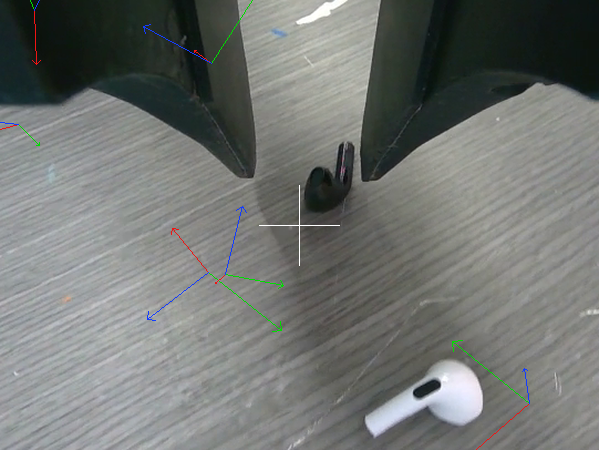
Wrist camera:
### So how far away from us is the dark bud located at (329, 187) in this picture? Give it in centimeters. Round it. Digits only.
15

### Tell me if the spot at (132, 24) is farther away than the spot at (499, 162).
No

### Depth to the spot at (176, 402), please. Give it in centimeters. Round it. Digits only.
13

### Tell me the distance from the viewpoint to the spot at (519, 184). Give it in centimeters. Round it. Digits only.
15

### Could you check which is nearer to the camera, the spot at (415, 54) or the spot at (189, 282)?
spot at (415, 54)

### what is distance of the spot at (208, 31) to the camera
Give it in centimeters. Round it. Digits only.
7

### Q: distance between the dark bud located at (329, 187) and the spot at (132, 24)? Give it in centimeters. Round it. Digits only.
11

